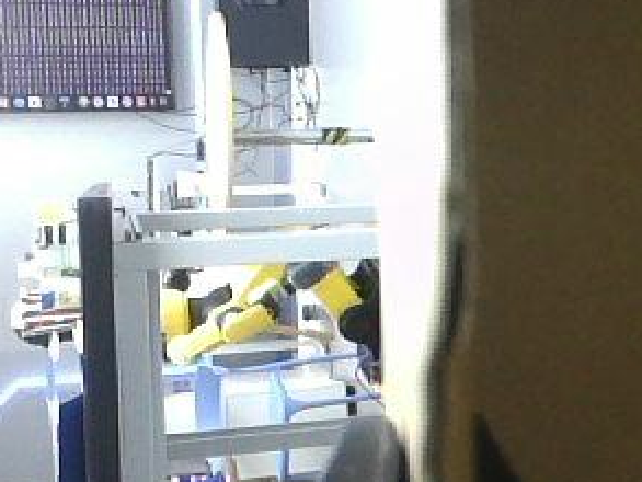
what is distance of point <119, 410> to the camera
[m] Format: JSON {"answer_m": 1.72}
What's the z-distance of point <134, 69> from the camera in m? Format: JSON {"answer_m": 6.30}
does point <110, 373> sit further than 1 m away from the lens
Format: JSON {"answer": true}
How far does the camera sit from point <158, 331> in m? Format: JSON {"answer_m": 1.84}
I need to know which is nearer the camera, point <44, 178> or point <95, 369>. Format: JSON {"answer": "point <95, 369>"}
